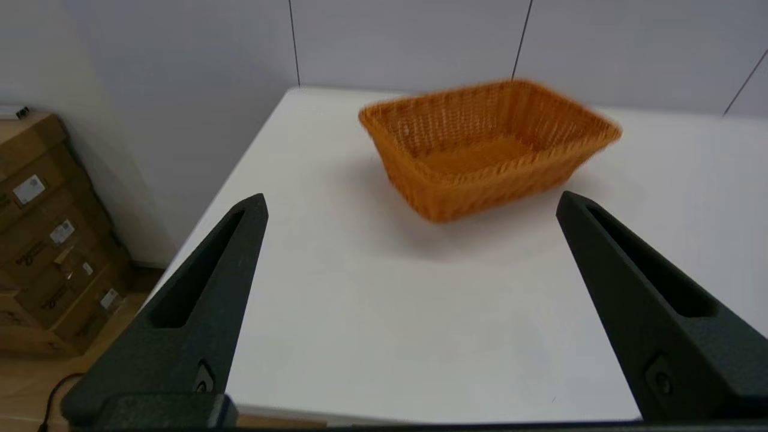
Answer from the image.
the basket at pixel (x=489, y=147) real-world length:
289mm.
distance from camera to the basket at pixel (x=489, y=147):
601mm.
